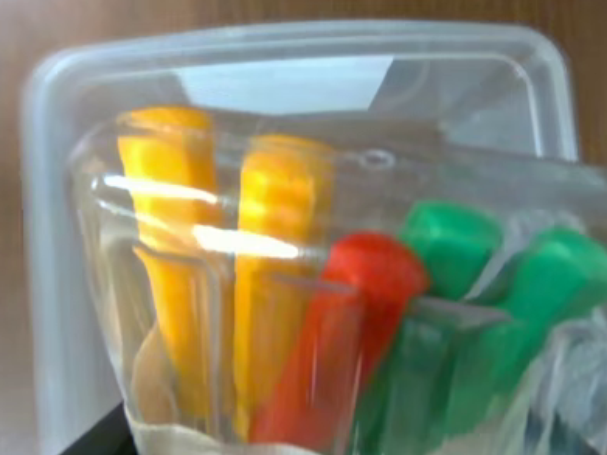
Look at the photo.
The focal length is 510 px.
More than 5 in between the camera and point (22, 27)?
Yes.
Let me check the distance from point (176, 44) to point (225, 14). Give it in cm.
10.9 cm.
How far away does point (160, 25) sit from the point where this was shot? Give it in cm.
27.4 cm.
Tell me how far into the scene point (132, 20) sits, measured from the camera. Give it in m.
0.273 m.
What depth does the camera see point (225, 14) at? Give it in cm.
27.6 cm.
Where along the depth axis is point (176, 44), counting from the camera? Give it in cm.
17.9 cm.
